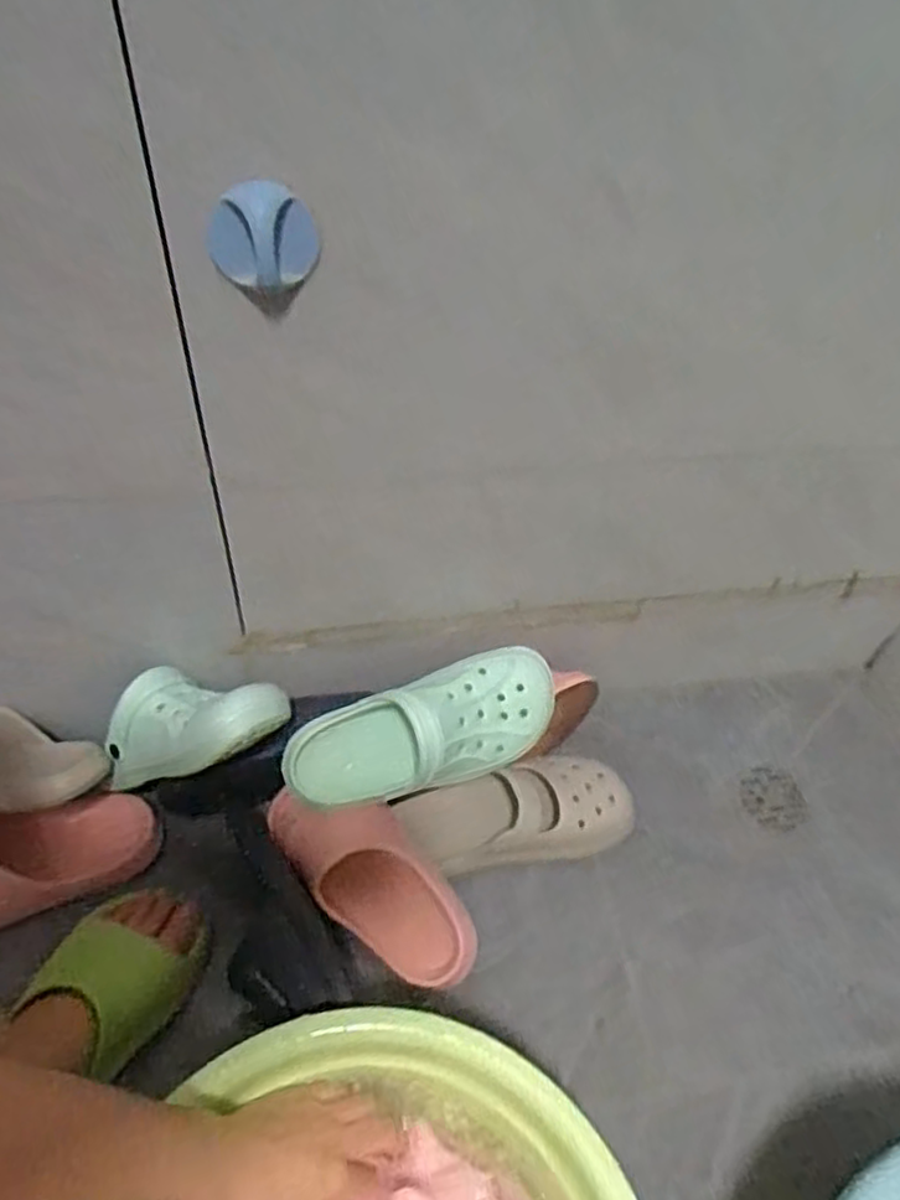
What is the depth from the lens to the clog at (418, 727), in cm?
73.8
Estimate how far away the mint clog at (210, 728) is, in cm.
70.7
